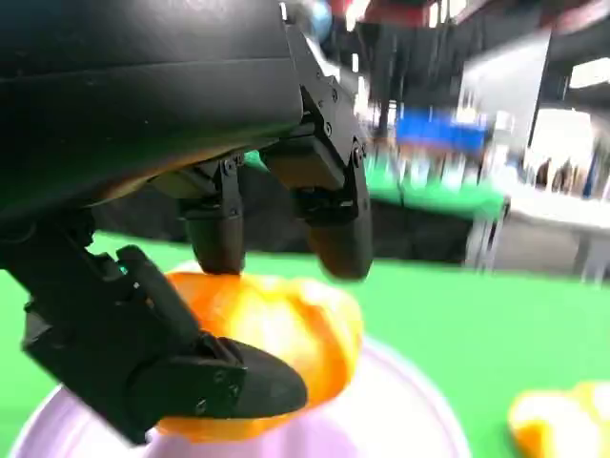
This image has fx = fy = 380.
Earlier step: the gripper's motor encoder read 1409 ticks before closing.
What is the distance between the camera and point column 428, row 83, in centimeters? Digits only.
235.5
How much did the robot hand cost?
I can't tell what the robot hand cost from the photo.
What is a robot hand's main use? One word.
Grasping
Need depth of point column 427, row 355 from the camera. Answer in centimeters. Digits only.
30.0
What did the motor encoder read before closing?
The motor encoder read 1409 ticks before closing.
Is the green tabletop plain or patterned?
The green tabletop looks plain, with no visible pattern.
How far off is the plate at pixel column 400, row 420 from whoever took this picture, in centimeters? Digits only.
21.0
